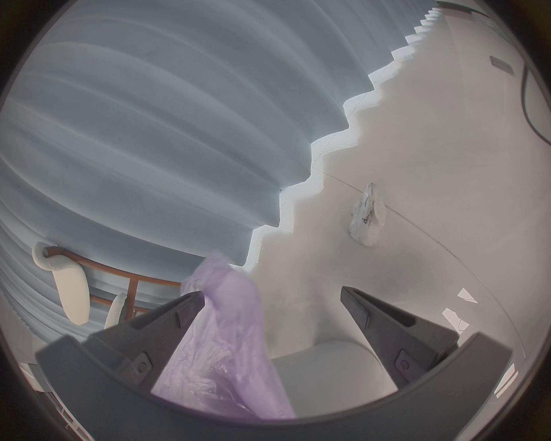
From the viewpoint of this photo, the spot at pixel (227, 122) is 26.8 centimetres away.
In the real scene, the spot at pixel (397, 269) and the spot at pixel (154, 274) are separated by 67.6 centimetres, point to point.
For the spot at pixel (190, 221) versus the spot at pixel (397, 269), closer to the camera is the spot at pixel (397, 269).
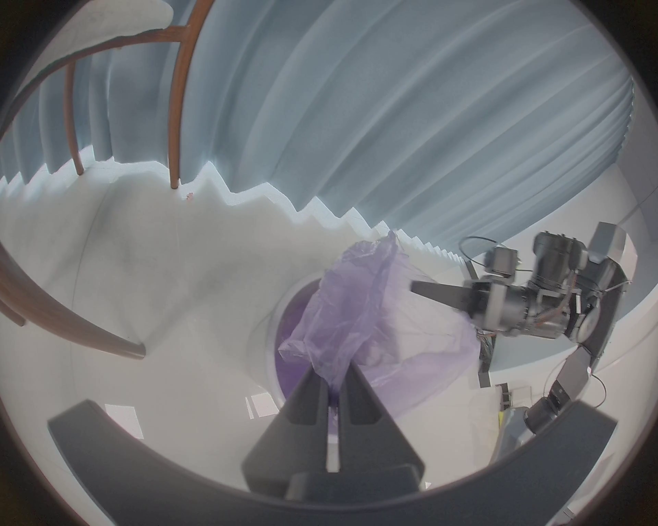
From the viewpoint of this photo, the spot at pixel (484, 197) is 74.6 centimetres away.
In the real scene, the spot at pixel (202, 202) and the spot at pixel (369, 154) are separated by 51.0 centimetres, point to point.
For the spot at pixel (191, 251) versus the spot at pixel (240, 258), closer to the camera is the spot at pixel (191, 251).
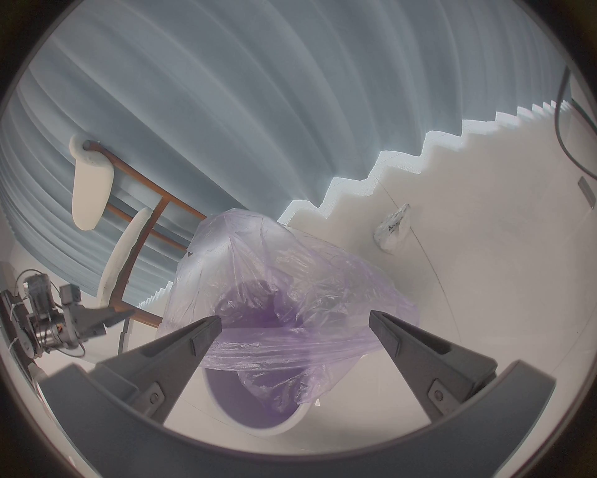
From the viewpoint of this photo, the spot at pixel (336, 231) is 48.5 centimetres away.
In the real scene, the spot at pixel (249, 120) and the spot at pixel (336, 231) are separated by 38.5 centimetres, point to point.
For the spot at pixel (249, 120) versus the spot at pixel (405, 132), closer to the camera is the spot at pixel (249, 120).
